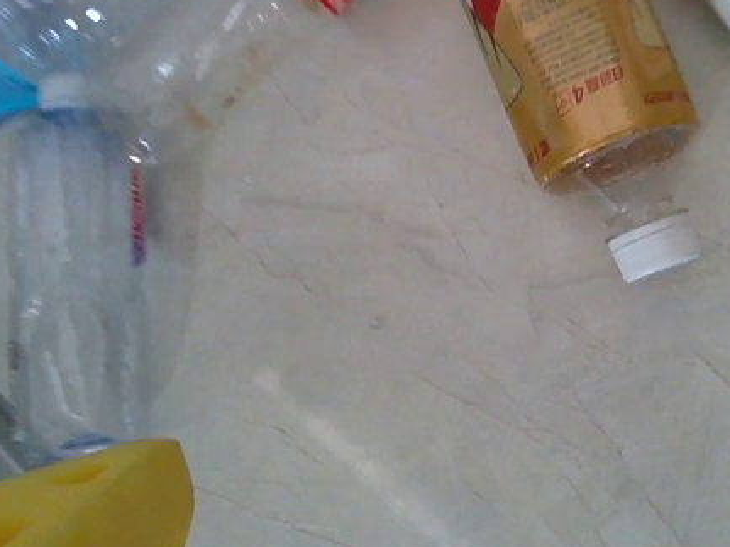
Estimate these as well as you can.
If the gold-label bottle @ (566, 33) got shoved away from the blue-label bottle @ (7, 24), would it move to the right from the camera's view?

Yes

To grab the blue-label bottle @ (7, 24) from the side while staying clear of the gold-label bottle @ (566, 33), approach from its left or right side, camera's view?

Left

